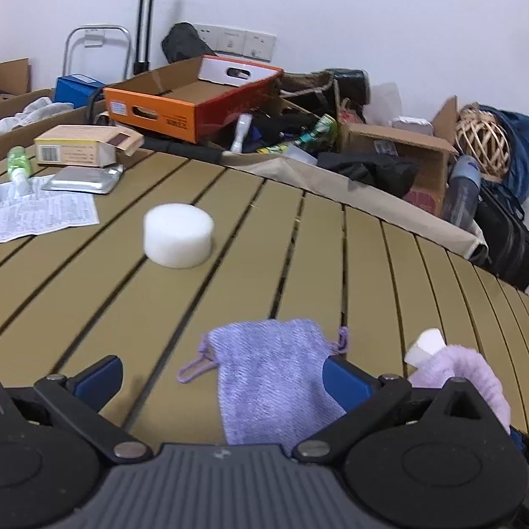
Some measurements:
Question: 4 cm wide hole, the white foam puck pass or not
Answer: no

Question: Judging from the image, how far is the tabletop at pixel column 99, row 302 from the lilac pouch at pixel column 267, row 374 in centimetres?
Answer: 13.3 cm

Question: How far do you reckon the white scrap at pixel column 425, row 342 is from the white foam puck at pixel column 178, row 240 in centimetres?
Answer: 22.1 cm

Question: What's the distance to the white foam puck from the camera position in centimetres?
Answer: 25.2 cm

